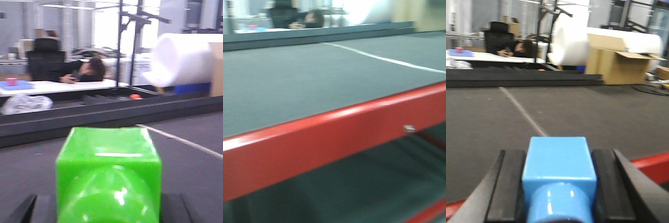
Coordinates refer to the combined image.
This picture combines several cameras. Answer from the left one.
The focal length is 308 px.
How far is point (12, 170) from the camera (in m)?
0.88
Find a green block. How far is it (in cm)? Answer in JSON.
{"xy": [109, 159], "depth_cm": 9.7}
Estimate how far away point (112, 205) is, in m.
0.08
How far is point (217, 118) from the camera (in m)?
1.41
